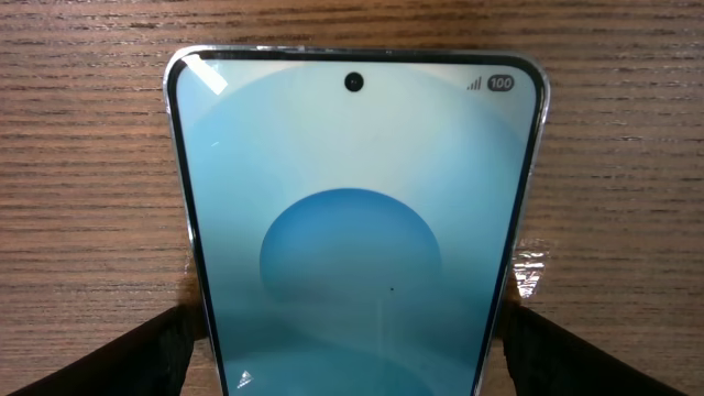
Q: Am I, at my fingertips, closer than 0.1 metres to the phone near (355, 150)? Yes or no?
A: yes
